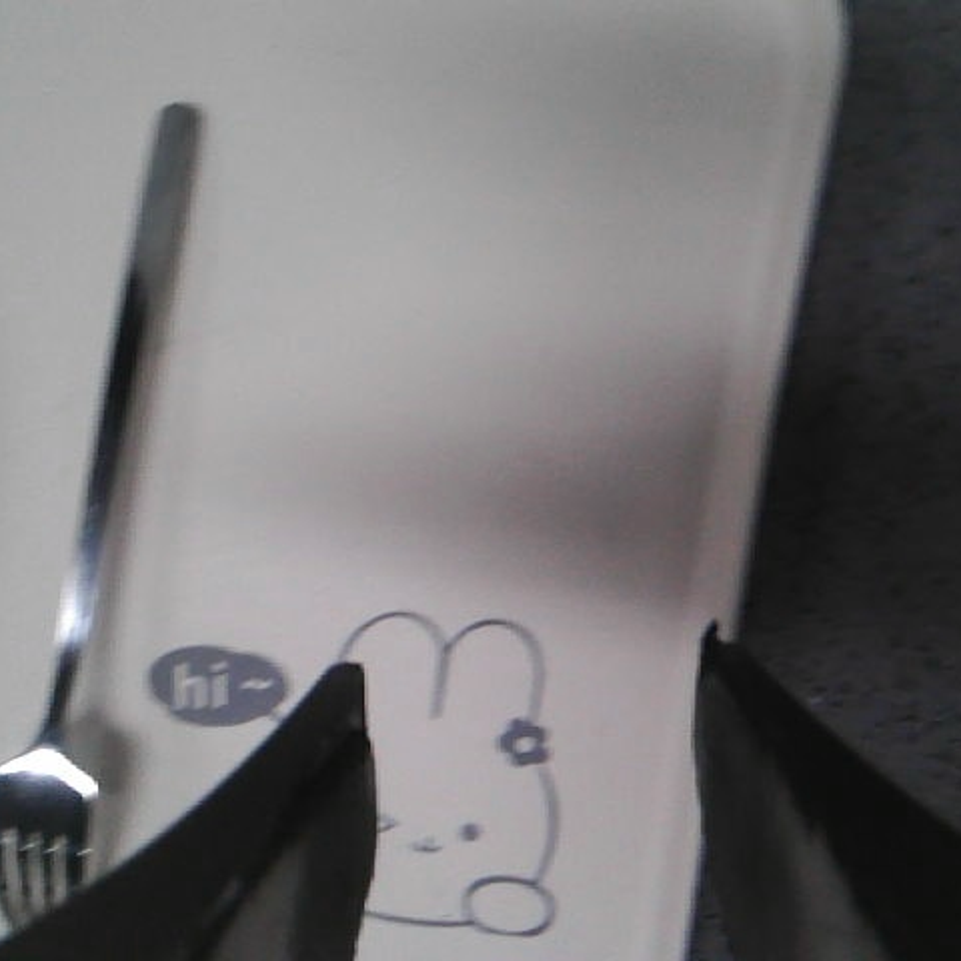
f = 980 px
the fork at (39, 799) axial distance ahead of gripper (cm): 7.6
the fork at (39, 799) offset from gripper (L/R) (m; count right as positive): -0.106
